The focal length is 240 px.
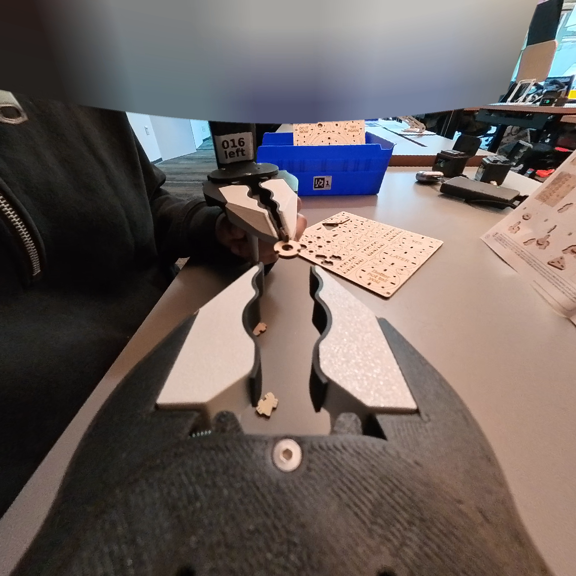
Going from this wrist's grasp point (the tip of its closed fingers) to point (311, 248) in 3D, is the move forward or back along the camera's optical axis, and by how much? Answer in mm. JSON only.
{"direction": "forward", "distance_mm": 212}

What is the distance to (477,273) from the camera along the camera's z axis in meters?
0.31

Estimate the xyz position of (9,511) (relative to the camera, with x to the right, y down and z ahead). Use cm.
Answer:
(-16.1, 12.9, 14.0)

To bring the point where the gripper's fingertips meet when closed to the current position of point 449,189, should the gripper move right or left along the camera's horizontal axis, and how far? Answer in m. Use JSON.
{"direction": "right", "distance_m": 0.351}

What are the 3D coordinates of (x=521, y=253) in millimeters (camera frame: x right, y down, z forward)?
(309, -46, 320)

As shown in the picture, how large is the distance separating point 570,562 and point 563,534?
1.1cm

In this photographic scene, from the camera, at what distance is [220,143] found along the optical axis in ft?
0.82

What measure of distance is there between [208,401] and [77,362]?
20.1cm

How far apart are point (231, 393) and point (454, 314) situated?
0.27 meters

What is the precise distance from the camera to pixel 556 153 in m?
1.87

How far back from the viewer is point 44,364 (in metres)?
0.17

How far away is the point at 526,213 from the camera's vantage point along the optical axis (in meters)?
0.34

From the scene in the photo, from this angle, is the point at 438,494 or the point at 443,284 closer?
the point at 438,494

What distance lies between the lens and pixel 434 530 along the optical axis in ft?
0.13

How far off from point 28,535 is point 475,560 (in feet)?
0.71

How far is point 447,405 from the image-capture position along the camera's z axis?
0.06m

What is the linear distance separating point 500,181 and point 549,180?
0.33 m

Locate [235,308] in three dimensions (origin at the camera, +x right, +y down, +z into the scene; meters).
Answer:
(-0.021, 0.008, 0.097)

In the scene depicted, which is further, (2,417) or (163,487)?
(2,417)

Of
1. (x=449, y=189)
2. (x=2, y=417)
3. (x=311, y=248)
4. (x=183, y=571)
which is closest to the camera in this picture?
(x=183, y=571)

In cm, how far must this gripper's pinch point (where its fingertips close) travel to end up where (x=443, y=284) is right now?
24.1

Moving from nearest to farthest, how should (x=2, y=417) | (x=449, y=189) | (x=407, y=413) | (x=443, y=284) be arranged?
(x=407, y=413) < (x=2, y=417) < (x=443, y=284) < (x=449, y=189)

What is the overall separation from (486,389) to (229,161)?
0.32m

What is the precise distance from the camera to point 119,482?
0.161 feet

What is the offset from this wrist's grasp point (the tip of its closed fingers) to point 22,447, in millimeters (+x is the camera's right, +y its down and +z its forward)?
(-169, 116, 1)

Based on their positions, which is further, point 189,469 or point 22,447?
point 22,447

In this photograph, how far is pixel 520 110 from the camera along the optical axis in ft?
6.14
